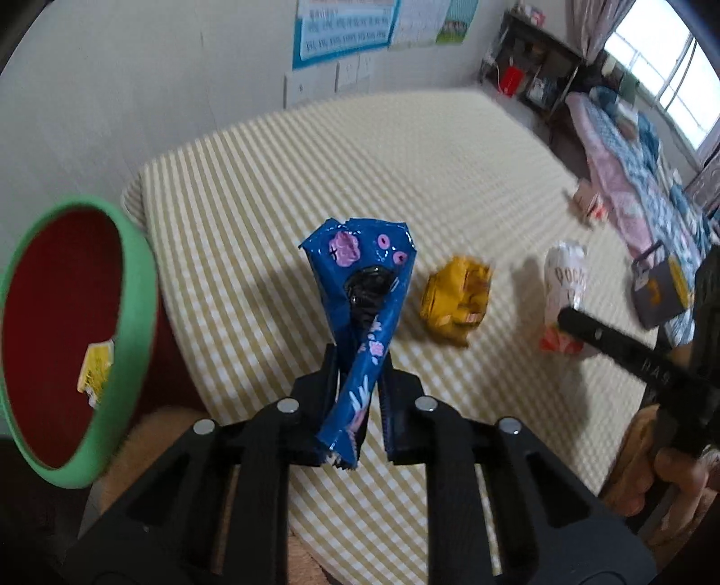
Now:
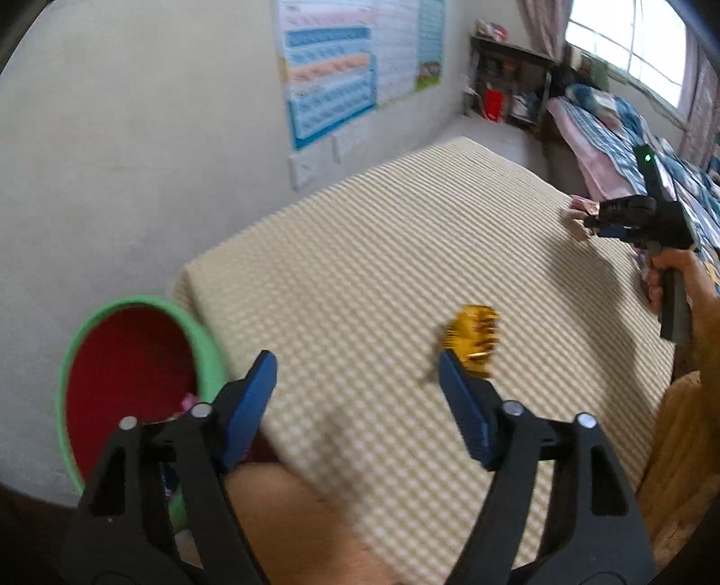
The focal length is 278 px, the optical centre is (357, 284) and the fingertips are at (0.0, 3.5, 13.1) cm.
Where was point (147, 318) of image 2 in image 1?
[95, 223]
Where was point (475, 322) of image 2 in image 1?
[463, 279]
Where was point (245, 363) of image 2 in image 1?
[180, 281]
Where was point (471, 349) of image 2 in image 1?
[453, 310]
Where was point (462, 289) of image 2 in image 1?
[451, 238]
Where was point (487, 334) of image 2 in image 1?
[474, 295]
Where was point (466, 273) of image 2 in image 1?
[458, 221]
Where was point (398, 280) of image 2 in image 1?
[378, 211]
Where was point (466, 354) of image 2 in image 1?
[447, 314]
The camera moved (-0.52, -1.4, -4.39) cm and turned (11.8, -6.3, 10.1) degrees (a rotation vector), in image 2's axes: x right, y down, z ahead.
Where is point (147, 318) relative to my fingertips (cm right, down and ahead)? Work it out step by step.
Same point in image 1: (95, 223)
Lens distortion: too large to triangulate
Depth by eye ≈ 23.3 cm
Right of the camera ≈ -22.5 cm
Down from the camera ≈ 3.7 cm
Offset = (right, down, depth) - fingertips = (-22.5, 3.7, 23.3) - (0.0, 3.5, 13.1) = (-22.5, 0.2, 10.2) cm
Between the fingers? no
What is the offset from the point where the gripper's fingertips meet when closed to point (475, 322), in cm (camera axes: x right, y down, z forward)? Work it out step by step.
Same point in image 1: (463, 279)
Lens distortion: too large to triangulate
Depth by eye ≈ 20.3 cm
Right of the camera ≈ 9.3 cm
Down from the camera ≈ 3.0 cm
Offset = (right, down, depth) - fingertips = (9.3, 3.0, 20.3) - (0.0, 3.5, 13.1) = (9.3, -0.5, 7.2) cm
Between the fingers? no
